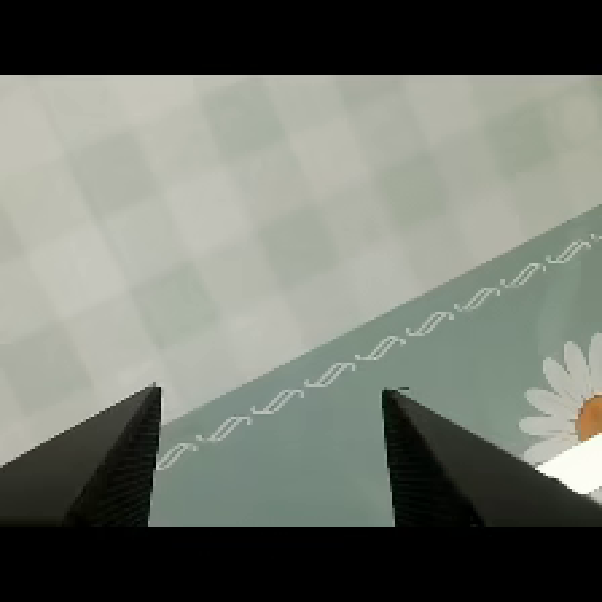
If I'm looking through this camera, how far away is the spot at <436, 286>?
39.7 cm.

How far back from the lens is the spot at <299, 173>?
37.1 cm.

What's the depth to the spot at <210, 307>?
36.6 cm.

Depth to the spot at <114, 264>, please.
35.2 cm.

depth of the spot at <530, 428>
41.8 cm.

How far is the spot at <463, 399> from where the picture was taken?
40.6 cm.

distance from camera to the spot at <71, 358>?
35.1 cm.

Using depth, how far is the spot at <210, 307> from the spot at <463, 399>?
17.0 cm.

